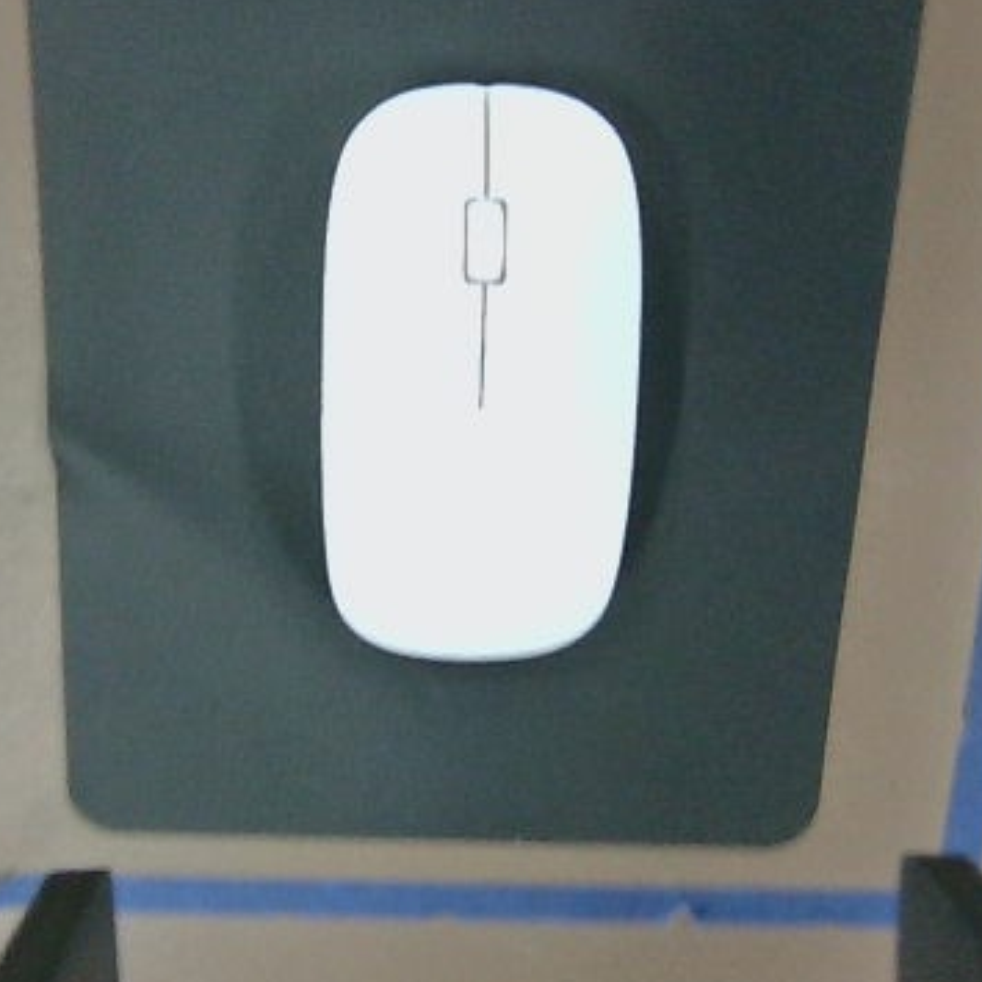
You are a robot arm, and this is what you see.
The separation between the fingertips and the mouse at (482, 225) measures 115 mm.
